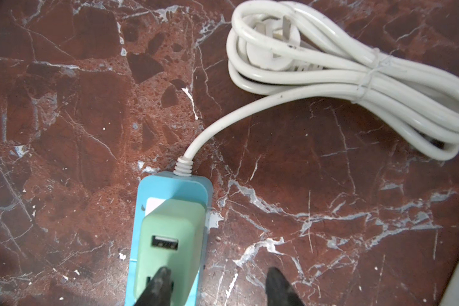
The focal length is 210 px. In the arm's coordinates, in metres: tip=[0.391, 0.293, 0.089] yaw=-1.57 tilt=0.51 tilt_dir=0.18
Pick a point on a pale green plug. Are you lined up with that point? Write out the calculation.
Pale green plug: at (170, 243)
Where the gripper would land: (223, 225)
Offset right in the image ≈ -0.020 m
Offset up in the image ≈ 0.012 m (measured parallel to the ground, though from here the point appears below the landing spot)
Image right, in the arm's axes = (cos(yaw), sin(yaw)) = (cos(-1.57), sin(-1.57)) = (0.001, -1.000)
Image up, in the arm's axes = (-sin(yaw), cos(yaw)) = (1.000, 0.001)
Move = offset right * image right + offset up * image up = -0.020 * (0.001, -1.000) + 0.012 * (1.000, 0.001) = (0.012, 0.020) m
New position = tip + move = (0.391, 0.293) + (0.012, 0.020) = (0.403, 0.313) m
Length of the move = sqrt(0.012^2 + 0.020^2) = 0.023 m
Lined up (within 0.02 m)? 0.023 >= 0.02, so no
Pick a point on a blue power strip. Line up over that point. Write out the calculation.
Blue power strip: at (150, 188)
Where the gripper would land: (223, 225)
Offset right in the image ≈ -0.048 m
Offset up in the image ≈ 0.031 m
Image right, in the arm's axes = (cos(yaw), sin(yaw)) = (cos(-1.57), sin(-1.57)) = (0.001, -1.000)
Image up, in the arm's axes = (-sin(yaw), cos(yaw)) = (1.000, 0.001)
Move = offset right * image right + offset up * image up = -0.048 * (0.001, -1.000) + 0.031 * (1.000, 0.001) = (0.031, 0.048) m
New position = tip + move = (0.391, 0.293) + (0.031, 0.048) = (0.422, 0.341) m
Length of the move = sqrt(0.031^2 + 0.048^2) = 0.057 m
Lined up to begin with (within 0.02 m)? 0.057 >= 0.02, so no
